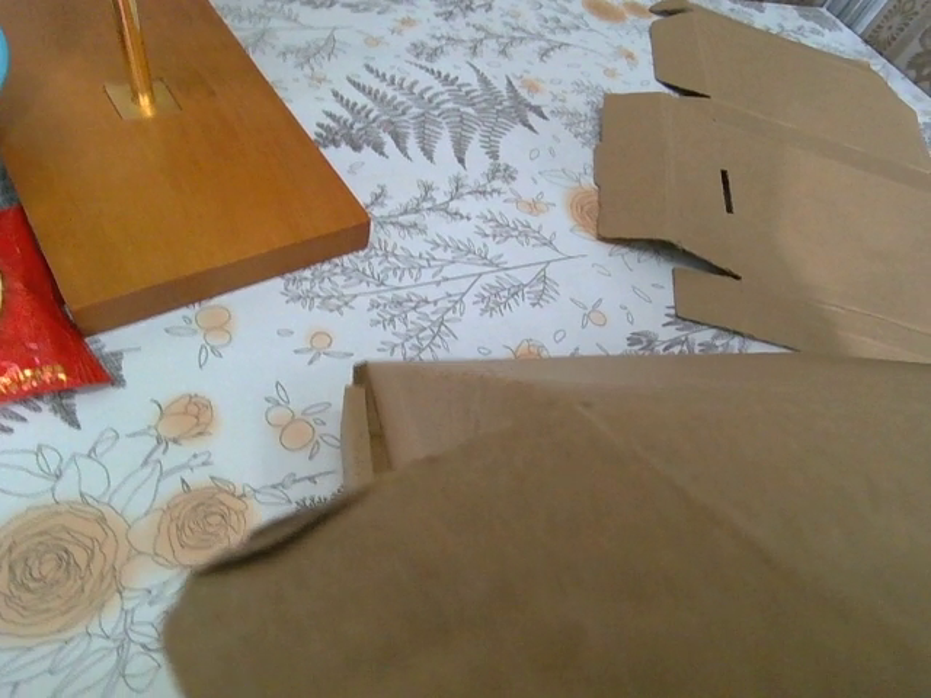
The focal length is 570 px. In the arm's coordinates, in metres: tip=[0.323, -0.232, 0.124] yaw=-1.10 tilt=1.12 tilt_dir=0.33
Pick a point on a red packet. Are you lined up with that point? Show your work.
Red packet: at (47, 356)
Going straight down, the gripper lands at: (391, 658)
Offset right in the picture ≈ -0.124 m
Offset up in the picture ≈ 0.082 m
Picture right, in the arm's axes = (cos(yaw), sin(yaw)) = (cos(-1.10), sin(-1.10)) = (0.454, -0.891)
Picture up, in the arm's axes = (-sin(yaw), cos(yaw)) = (0.891, 0.454)
Move = offset right × picture right + offset up × picture up = -0.124 × (0.454, -0.891) + 0.082 × (0.891, 0.454) = (0.017, 0.148) m
New position = tip + move = (0.323, -0.232) + (0.017, 0.148) = (0.340, -0.084) m
Length of the move = √(0.017² + 0.148²) = 0.149 m
Lined up (within 0.02 m)? 0.149 ≥ 0.02, so no
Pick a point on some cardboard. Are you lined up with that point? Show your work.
Cardboard: at (783, 167)
Going straight down, the gripper lands at: (391, 658)
Offset right in the picture ≈ 0.240 m
Offset up in the picture ≈ 0.300 m
Picture right, in the arm's axes = (cos(yaw), sin(yaw)) = (cos(-1.10), sin(-1.10)) = (0.454, -0.891)
Picture up, in the arm's axes = (-sin(yaw), cos(yaw)) = (0.891, 0.454)
Move = offset right × picture right + offset up × picture up = 0.240 × (0.454, -0.891) + 0.300 × (0.891, 0.454) = (0.376, -0.078) m
New position = tip + move = (0.323, -0.232) + (0.376, -0.078) = (0.699, -0.310) m
Length of the move = √(0.376² + (-0.078)²) = 0.384 m
Lined up (within 0.02 m)? 0.384 ≥ 0.02, so no
